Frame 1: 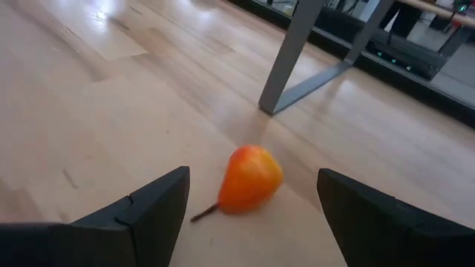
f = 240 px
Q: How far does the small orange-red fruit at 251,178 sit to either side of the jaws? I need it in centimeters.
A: left by 0.3
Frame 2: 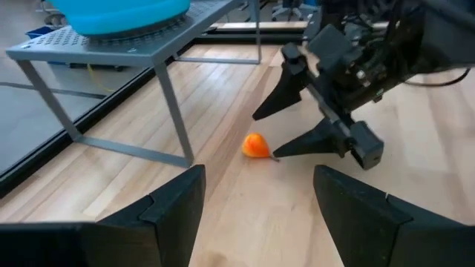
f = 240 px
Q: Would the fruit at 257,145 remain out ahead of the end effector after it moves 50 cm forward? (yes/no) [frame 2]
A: No
